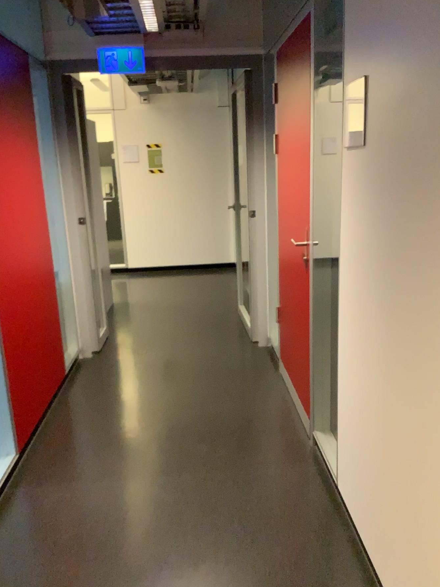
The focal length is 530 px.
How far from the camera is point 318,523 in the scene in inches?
85.5

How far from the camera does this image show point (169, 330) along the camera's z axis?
4.76 m

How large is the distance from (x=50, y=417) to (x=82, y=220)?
62.6 inches

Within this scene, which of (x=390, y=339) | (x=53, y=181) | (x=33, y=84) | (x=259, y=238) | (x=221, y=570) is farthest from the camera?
(x=259, y=238)

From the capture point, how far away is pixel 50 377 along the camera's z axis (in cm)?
327

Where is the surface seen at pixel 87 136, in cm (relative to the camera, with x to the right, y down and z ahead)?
(-102, -121, 409)

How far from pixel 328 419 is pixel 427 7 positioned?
1880mm

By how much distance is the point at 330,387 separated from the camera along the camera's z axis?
8.35 ft

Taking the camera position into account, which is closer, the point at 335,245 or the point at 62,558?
the point at 62,558

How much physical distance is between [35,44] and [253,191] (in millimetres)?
1909

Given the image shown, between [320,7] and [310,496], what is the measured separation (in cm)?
211

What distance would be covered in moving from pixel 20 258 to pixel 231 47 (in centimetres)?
209

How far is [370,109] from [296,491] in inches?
64.9

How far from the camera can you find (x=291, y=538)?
6.89 ft

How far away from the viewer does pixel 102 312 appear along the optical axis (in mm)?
4509

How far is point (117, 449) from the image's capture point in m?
2.82

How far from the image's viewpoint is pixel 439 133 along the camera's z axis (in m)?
1.17

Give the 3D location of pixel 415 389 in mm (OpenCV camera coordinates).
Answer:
(510, 251, 1385)

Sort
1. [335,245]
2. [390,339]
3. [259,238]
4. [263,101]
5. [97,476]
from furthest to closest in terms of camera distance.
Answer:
1. [259,238]
2. [263,101]
3. [97,476]
4. [335,245]
5. [390,339]

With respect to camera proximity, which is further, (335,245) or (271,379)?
(271,379)

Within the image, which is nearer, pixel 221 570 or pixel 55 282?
pixel 221 570

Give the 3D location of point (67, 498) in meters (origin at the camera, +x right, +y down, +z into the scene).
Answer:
(-0.69, 0.93, 2.41)

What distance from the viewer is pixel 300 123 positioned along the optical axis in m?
2.50
